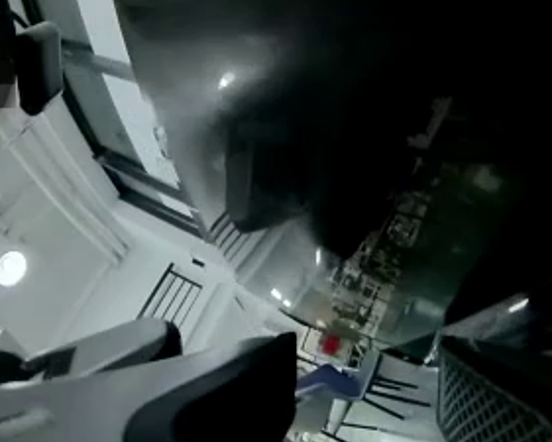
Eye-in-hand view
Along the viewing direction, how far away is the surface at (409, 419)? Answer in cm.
168.1
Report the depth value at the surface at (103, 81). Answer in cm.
273.9
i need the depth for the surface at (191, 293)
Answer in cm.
534.4
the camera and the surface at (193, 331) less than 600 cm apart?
yes
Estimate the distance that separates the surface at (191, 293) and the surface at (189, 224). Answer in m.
1.426
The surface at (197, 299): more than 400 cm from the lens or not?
yes
